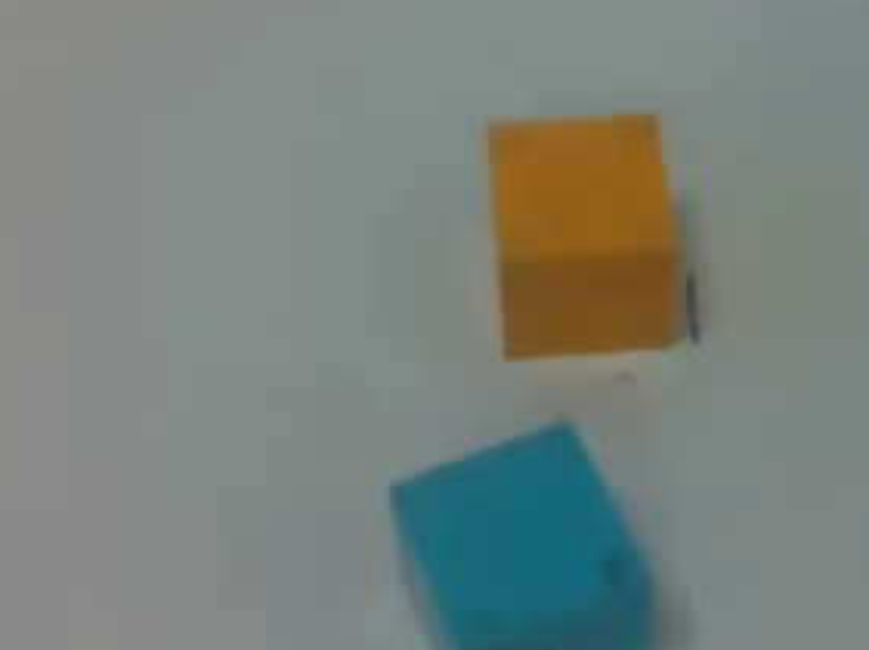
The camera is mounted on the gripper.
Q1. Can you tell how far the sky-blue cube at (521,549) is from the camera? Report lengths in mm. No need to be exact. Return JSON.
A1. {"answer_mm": 370}

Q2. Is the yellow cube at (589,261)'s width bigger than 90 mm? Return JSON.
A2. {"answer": false}

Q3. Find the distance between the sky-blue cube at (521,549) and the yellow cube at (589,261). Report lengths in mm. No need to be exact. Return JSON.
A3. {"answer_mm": 75}

